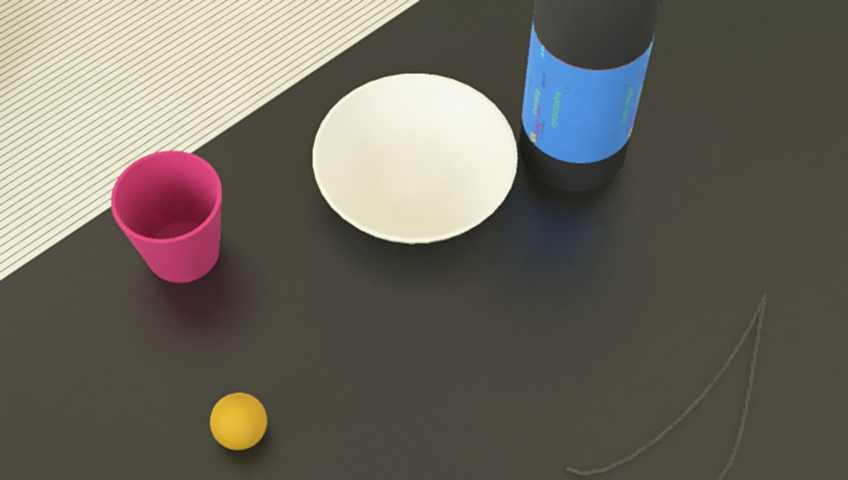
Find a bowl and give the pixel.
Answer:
(414, 158)

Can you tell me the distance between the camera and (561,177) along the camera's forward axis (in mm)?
1036

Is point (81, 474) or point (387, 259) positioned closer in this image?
point (81, 474)

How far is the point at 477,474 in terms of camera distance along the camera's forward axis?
3.034ft

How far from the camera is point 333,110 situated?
1040 millimetres

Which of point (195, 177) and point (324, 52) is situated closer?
point (195, 177)

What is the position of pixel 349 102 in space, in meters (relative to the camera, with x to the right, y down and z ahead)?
(-0.060, -0.111, 1.048)

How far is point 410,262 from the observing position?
101.4 centimetres

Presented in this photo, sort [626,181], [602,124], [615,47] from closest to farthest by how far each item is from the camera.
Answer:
[615,47] < [602,124] < [626,181]

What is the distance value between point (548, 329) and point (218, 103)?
1267 millimetres

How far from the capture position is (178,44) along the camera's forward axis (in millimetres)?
2203

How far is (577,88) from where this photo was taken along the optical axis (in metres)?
0.94

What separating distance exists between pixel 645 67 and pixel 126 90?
1371mm

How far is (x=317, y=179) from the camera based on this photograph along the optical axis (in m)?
1.01

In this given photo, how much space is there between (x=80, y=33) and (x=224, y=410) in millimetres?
1458

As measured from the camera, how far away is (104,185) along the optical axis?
205.6cm

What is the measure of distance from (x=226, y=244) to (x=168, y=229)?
0.05m

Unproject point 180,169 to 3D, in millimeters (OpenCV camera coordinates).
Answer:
(-184, -53, 983)
